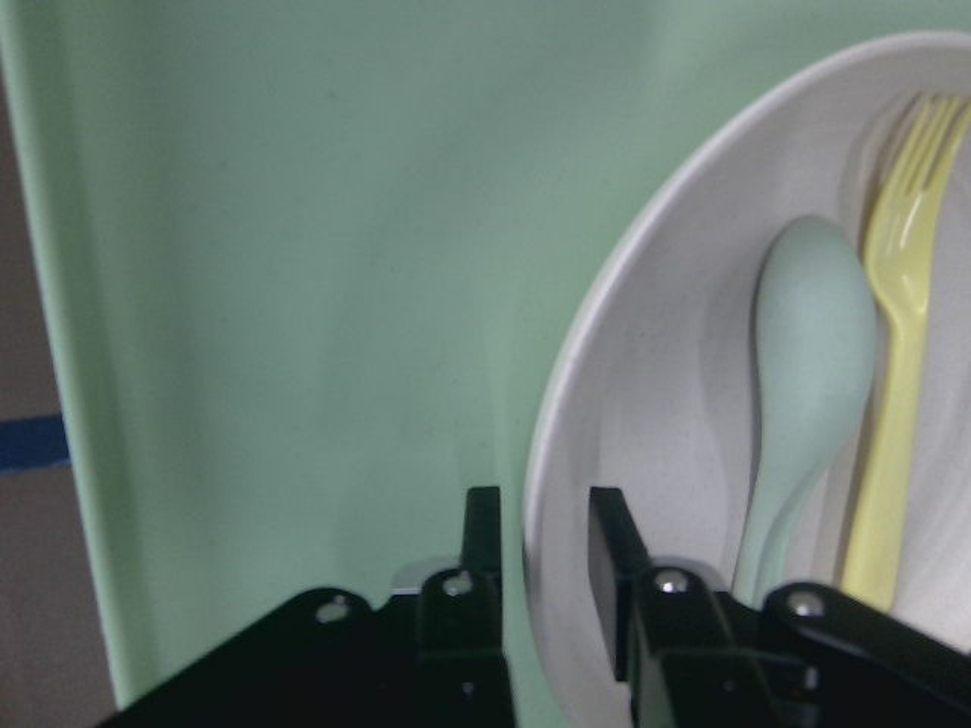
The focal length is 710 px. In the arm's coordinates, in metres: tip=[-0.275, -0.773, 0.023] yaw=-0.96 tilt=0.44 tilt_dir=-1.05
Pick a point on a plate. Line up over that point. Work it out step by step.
Plate: pixel (653, 395)
Spot straight below the gripper: (548, 533)
Error right in the picture ~ 0.029 m
Error up in the picture ~ 0.028 m
Picture right, in the arm's axes = (cos(yaw), sin(yaw)) = (cos(-0.96), sin(-0.96)) = (0.574, -0.819)
Picture up, in the arm's axes = (-sin(yaw), cos(yaw)) = (0.819, 0.574)
Move = error right * picture right + error up * picture up = 0.029 * (0.574, -0.819) + 0.028 * (0.819, 0.574) = (0.040, -0.008) m
New position = tip + move = (-0.275, -0.773) + (0.040, -0.008) = (-0.235, -0.781) m
Length of the move = sqrt(0.040**2 + (-0.008)**2) = 0.041 m
Already lined up (within 0.02 m)? 0.041 >= 0.02, so no
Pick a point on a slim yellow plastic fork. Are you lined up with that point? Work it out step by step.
Slim yellow plastic fork: pixel (898, 246)
Spot straight below the gripper: (548, 533)
Error right in the picture ~ 0.102 m
Error up in the picture ~ 0.059 m
Picture right, in the arm's axes = (cos(yaw), sin(yaw)) = (cos(-0.96), sin(-0.96)) = (0.574, -0.819)
Picture up, in the arm's axes = (-sin(yaw), cos(yaw)) = (0.819, 0.574)
Move = error right * picture right + error up * picture up = 0.102 * (0.574, -0.819) + 0.059 * (0.819, 0.574) = (0.107, -0.050) m
New position = tip + move = (-0.275, -0.773) + (0.107, -0.050) = (-0.168, -0.823) m
Length of the move = sqrt(0.107**2 + (-0.050)**2) = 0.118 m
Lined up (within 0.02 m)? 0.118 >= 0.02, so no
